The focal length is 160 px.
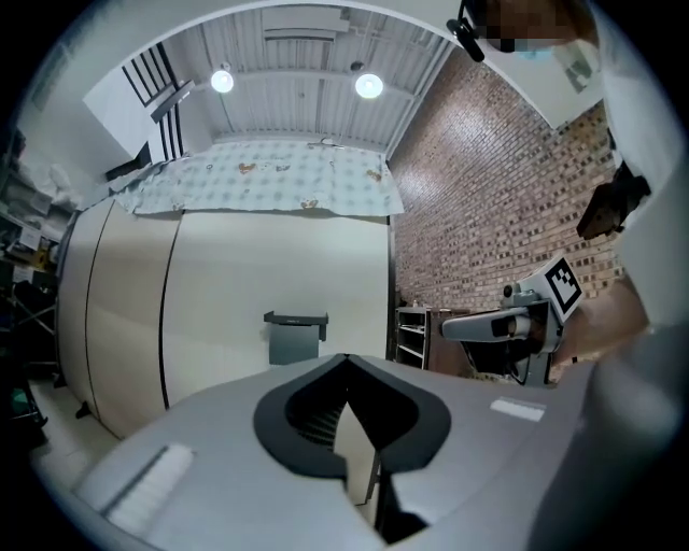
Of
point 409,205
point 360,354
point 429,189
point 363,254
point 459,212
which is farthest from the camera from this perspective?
point 409,205

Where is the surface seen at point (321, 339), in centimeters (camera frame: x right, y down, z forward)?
(-7.8, 21.8, 52.0)

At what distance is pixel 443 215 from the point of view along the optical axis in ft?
7.335

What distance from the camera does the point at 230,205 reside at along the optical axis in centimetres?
53.9

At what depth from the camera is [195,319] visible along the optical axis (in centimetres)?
46.3

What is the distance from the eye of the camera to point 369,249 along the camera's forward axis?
1.989ft

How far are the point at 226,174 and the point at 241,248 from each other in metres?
0.378

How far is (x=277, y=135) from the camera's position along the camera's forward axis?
396.8cm

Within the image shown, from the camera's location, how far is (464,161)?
1738mm

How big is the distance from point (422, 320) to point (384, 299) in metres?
1.992

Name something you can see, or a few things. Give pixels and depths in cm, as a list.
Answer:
- patterned cloth [257, 177]: 57.9 cm

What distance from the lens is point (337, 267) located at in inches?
22.60

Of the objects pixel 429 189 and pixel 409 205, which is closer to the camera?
pixel 429 189

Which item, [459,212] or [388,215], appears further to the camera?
[459,212]

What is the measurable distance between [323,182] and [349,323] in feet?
1.810

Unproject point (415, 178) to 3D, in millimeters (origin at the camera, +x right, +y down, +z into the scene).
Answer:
(1507, -2079, 3032)

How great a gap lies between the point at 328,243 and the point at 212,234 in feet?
1.543

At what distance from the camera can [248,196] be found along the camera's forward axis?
1.820 ft
